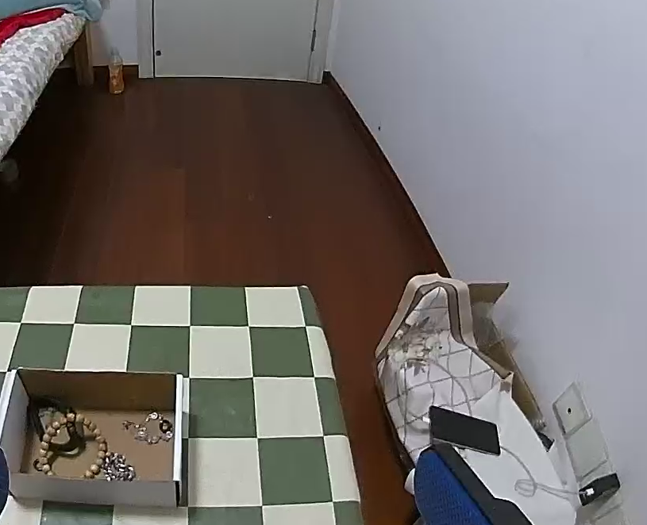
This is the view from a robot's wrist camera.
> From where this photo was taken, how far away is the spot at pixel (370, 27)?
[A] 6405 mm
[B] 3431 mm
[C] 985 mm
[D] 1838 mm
[D] 1838 mm
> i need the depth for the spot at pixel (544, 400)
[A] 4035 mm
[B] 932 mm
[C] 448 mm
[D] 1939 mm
[B] 932 mm
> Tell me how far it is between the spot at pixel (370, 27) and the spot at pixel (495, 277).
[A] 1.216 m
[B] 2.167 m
[A] 1.216 m
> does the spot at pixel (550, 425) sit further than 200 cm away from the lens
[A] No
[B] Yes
[A] No
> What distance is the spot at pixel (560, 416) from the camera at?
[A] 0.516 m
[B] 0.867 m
[B] 0.867 m
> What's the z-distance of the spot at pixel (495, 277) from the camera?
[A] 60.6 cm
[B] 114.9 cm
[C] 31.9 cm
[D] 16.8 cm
[B] 114.9 cm
